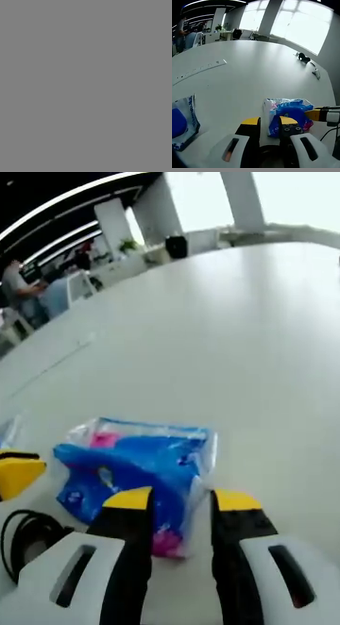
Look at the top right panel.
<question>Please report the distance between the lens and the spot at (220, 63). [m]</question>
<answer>0.315 metres</answer>
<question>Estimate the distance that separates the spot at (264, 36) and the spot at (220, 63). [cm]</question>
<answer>232.1 centimetres</answer>
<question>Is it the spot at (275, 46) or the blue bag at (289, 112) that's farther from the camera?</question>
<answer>The spot at (275, 46)</answer>
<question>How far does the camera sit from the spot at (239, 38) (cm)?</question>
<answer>189.1 centimetres</answer>
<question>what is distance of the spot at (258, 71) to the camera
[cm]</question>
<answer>32.0 centimetres</answer>
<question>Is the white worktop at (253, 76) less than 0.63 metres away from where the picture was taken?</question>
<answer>Yes</answer>
